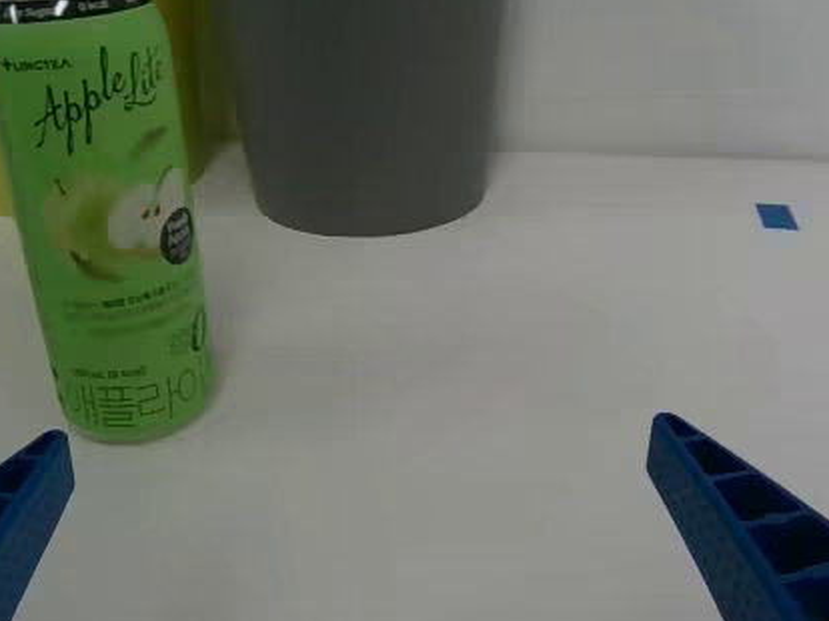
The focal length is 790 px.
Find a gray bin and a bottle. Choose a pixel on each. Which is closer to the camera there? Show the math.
Gray bin: at (359, 5), depth ≈ 40.8 cm
Bottle: at (79, 81), depth ≈ 24.6 cm
Compare the depths: 24.6 < 40.8
Closer to the camera: bottle
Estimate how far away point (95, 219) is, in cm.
26.5
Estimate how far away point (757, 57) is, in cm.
54.7
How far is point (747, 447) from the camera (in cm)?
28.9
